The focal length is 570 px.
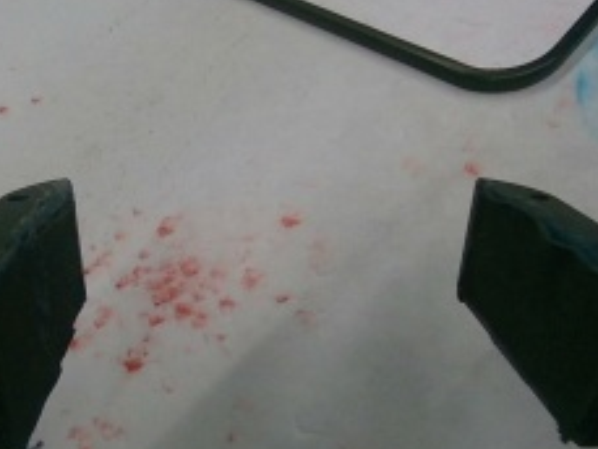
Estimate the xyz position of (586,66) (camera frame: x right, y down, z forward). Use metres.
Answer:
(0.073, -0.041, 0.156)

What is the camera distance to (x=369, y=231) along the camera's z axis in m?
0.138

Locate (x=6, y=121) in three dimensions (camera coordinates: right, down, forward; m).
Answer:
(-0.096, -0.034, 0.179)

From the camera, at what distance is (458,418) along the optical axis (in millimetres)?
113

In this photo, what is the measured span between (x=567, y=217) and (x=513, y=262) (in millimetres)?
10

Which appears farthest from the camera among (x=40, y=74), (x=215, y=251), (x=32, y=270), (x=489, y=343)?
(x=40, y=74)

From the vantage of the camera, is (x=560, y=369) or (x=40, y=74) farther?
(x=40, y=74)

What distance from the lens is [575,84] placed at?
6.02 inches

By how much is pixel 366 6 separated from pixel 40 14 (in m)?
0.122

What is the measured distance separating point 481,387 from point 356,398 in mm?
25

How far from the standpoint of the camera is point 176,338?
0.129 meters

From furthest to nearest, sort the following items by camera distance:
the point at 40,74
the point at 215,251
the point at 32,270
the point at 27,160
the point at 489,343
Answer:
the point at 40,74, the point at 27,160, the point at 215,251, the point at 489,343, the point at 32,270

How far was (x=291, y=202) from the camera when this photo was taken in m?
0.146

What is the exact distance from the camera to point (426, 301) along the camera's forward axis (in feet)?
0.415

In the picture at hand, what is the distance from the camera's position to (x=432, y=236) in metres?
0.135

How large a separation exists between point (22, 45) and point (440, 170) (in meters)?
0.155

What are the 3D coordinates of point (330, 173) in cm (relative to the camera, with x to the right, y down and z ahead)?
(0.8, -1.3, 14.9)

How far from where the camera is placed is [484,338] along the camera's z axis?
4.75 inches

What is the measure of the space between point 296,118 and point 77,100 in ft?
0.242

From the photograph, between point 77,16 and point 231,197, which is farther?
point 77,16

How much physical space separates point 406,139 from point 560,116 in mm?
37

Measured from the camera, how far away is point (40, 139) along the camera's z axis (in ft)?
0.564

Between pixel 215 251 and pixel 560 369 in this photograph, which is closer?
pixel 560 369
